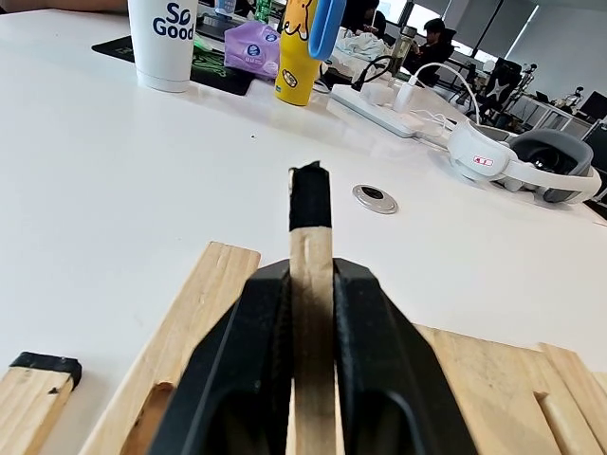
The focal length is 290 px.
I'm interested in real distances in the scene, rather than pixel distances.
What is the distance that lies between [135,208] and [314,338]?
0.646 ft

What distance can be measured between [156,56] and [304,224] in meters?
0.435

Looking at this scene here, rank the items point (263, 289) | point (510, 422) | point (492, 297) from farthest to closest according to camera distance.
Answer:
point (492, 297), point (510, 422), point (263, 289)

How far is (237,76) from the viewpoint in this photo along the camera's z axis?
0.565m

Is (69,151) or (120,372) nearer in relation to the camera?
(120,372)

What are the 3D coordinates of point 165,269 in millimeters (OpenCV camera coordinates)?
(-92, 14, 183)

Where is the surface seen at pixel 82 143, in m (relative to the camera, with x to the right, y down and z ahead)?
(-0.200, -0.093, 0.254)

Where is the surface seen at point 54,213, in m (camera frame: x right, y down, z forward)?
(-0.168, -0.023, 0.189)

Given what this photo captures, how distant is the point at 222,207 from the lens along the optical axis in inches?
9.79

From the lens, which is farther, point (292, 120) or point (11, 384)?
point (292, 120)

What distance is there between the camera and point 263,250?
0.731 feet

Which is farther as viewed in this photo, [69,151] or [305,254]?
[69,151]

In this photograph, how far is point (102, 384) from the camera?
5.05 inches

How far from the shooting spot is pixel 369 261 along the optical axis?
0.832ft

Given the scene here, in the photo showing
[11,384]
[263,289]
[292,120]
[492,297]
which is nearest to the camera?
[263,289]

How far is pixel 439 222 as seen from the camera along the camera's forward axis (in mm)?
354

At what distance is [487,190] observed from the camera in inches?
19.82

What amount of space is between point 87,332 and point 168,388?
2.27 inches

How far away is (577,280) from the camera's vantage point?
1.132 feet

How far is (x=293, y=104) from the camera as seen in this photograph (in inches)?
21.52

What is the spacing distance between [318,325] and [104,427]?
90mm

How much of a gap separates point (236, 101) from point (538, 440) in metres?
0.516

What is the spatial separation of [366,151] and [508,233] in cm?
23.9
